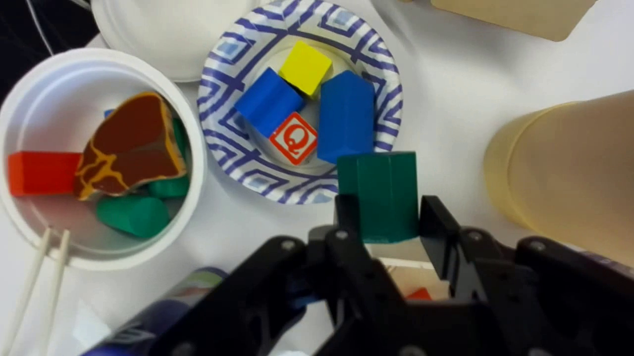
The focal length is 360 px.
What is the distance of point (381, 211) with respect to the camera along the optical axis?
16.8cm

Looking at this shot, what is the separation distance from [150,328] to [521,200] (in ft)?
0.813

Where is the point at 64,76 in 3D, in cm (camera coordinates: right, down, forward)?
(-18.1, -7.3, 25.8)

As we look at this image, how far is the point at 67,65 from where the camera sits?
9.91 inches

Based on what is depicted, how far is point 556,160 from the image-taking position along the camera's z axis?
20.1 cm

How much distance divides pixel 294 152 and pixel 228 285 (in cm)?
17.2

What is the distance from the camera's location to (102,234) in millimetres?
278

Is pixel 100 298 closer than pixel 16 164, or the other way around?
pixel 16 164

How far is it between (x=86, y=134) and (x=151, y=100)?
0.093 m

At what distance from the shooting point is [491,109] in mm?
295

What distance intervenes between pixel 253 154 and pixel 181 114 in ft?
0.205

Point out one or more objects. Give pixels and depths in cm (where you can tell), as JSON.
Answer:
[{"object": "red block", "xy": [44, 173], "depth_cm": 25.2}, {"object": "clear white bowl", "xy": [54, 119]}, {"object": "green block", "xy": [381, 195], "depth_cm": 16.8}, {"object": "patterned bowl", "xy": [215, 94], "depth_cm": 26.7}]

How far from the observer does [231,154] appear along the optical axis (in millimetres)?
268

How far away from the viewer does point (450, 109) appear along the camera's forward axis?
0.298 m

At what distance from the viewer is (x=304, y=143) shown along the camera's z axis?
0.864 feet

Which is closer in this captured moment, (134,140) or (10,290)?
(134,140)

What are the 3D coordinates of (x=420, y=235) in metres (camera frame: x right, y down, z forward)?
(0.046, 0.025, 0.166)

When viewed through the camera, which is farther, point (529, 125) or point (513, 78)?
point (513, 78)
